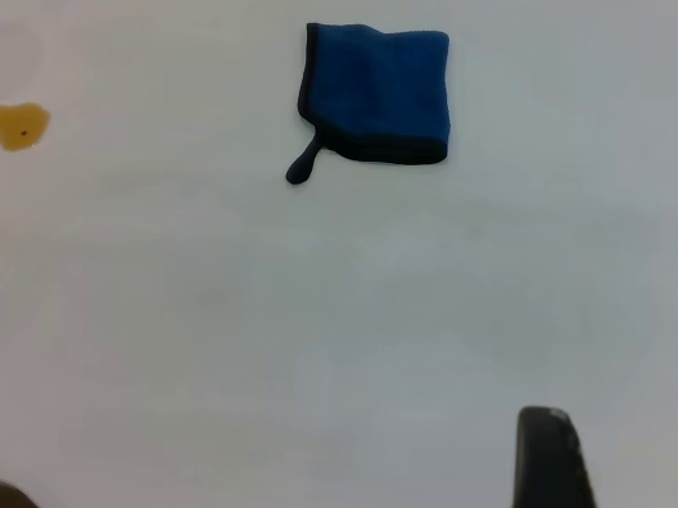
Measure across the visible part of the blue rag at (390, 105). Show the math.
True size ≈ 11.1 cm
Edges: (298, 103), (446, 107)
Size in pixels = √((446 - 298)² + (107 - 103)²) = 148 px
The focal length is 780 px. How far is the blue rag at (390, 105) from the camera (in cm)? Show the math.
Distance = focal length × true size / size in pixels = 780 × 11.1 / 148 = 58.5 cm
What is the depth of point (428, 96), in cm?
58.0
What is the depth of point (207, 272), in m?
0.525
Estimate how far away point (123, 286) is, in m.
0.520
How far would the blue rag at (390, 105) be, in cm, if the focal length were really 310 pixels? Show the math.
Distance = focal length × true size / size in pixels = 310 × 11.1 / 148 = 23.2 cm
